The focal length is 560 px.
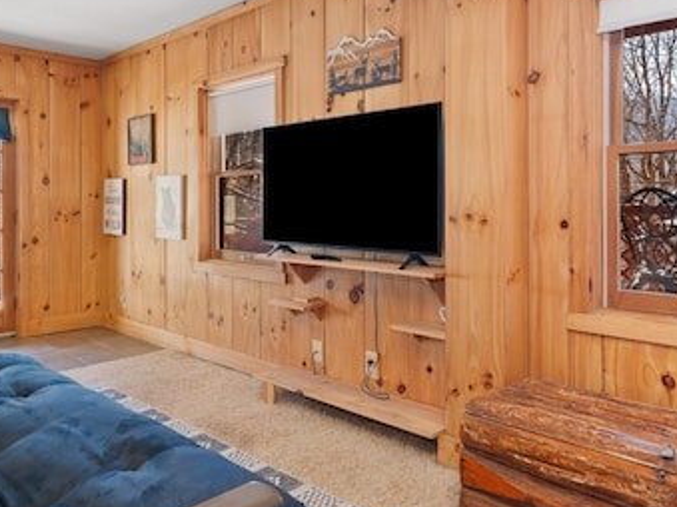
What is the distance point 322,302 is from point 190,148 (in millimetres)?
1684

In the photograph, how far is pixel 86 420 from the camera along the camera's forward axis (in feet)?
5.58

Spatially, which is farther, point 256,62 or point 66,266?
point 66,266

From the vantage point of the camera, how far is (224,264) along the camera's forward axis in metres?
4.02

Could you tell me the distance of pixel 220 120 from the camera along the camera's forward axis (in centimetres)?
404

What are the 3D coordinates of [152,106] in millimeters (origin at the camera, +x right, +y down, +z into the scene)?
(-1586, -1249, 4511)

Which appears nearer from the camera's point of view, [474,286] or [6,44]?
[474,286]

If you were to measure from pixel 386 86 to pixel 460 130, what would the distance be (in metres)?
0.64

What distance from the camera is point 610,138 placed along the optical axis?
2.46 metres

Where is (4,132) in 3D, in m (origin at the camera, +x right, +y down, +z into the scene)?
(-2.89, -1.04, 4.47)

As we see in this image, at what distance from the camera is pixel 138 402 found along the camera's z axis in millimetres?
3345

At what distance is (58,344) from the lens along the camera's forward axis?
4570 mm

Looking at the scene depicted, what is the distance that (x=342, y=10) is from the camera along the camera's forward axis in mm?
3164

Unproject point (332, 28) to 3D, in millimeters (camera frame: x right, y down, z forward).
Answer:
(-46, -1339, 3224)

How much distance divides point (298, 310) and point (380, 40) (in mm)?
1613

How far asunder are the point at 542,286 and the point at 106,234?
13.4 feet

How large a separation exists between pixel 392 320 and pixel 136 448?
5.87 feet

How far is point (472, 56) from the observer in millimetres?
2500

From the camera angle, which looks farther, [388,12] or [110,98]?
[110,98]

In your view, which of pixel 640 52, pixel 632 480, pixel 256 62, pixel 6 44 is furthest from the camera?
pixel 6 44

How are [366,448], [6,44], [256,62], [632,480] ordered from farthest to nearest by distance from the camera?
[6,44], [256,62], [366,448], [632,480]

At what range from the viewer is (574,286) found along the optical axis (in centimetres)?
250

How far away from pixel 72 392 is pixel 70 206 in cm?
364
